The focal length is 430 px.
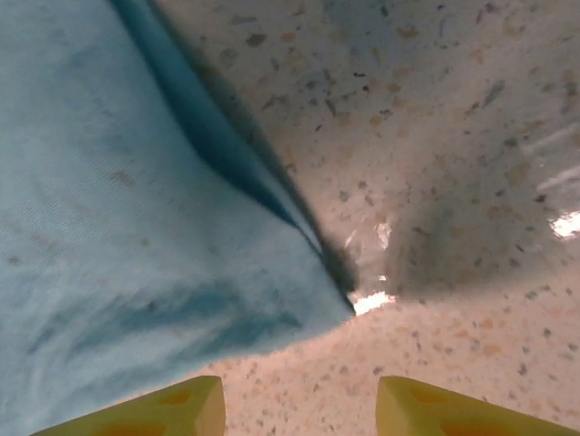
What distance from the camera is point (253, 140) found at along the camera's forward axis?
92 millimetres

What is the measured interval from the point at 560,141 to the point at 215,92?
67mm

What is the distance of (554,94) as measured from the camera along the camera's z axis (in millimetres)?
76

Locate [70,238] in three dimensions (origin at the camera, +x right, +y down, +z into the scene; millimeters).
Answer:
(-60, 6, 117)

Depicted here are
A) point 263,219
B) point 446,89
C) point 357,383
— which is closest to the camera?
point 446,89

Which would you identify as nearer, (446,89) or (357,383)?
(446,89)

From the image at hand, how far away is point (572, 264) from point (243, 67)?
3.13 inches

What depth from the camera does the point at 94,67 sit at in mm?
91

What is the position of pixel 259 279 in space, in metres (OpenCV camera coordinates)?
(-0.008, 0.016, 0.110)

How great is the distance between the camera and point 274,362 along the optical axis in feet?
0.41

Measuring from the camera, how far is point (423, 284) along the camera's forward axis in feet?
0.33

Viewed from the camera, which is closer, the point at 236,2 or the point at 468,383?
the point at 236,2

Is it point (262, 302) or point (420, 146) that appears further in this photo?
point (262, 302)

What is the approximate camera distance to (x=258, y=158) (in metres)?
0.09

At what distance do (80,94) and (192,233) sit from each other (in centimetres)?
3.9

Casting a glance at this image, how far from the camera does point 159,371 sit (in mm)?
136

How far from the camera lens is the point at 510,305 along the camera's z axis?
0.10 meters

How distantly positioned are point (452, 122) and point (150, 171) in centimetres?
6.6

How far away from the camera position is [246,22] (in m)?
0.08

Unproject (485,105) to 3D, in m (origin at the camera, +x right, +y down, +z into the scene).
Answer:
(0.036, -0.020, 0.079)

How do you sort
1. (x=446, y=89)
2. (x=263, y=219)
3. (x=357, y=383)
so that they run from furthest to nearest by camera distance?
(x=357, y=383), (x=263, y=219), (x=446, y=89)

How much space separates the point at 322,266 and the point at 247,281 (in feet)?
0.07

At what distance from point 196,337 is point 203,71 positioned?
7.5cm
